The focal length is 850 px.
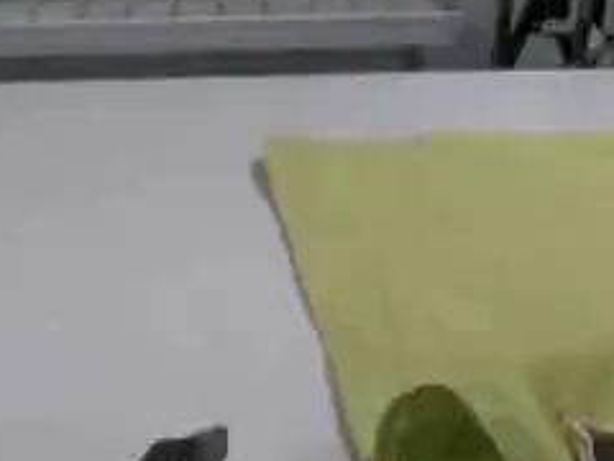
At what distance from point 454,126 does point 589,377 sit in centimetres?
25.2

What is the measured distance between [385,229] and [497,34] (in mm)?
651

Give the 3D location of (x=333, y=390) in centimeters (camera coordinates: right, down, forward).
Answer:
(0.9, 5.3, 27.8)

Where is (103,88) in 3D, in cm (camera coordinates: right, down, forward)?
(-13.6, -9.5, 57.8)

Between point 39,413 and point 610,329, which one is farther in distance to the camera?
point 610,329

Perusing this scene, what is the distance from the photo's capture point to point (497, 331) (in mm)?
308

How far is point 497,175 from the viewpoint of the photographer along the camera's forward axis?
17.18 inches

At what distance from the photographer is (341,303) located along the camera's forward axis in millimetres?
326

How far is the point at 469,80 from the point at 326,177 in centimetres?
21.3

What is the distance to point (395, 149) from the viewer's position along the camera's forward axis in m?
0.466

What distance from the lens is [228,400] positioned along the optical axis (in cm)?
27.4

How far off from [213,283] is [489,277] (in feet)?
0.370

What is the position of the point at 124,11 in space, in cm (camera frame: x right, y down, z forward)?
(-22.7, -27.4, 107.7)

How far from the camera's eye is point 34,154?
1.531 feet

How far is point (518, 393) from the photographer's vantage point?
268 millimetres

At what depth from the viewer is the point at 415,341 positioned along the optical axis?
30.2 cm

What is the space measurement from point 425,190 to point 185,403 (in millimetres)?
193

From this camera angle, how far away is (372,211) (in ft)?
1.310

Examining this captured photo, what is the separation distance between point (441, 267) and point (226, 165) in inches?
5.86
